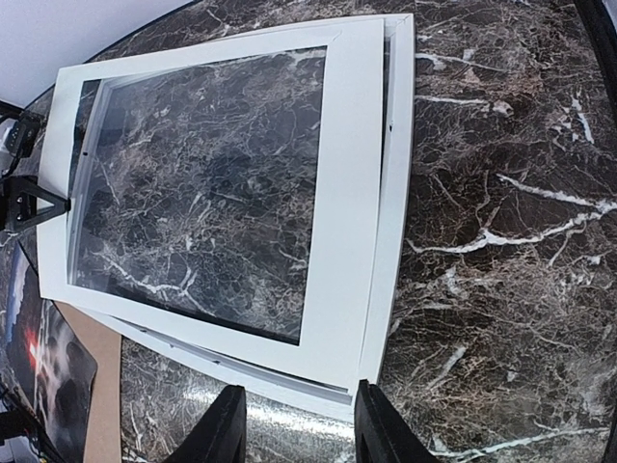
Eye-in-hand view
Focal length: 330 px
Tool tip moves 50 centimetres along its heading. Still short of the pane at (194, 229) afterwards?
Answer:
nope
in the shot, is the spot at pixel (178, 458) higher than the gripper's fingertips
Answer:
Nope.
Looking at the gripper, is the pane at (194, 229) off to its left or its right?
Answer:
The answer is left.
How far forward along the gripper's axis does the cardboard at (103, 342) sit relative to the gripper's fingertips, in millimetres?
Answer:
That'd be 197 millimetres.
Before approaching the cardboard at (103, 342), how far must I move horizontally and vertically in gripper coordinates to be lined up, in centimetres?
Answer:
You'd move 25 centimetres to the left and 19 centimetres down.
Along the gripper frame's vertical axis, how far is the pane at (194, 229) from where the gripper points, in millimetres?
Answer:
The up/down offset of the pane at (194, 229) from the tool axis, in gripper coordinates, is 44 millimetres down.
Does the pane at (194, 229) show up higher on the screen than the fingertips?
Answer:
Yep.
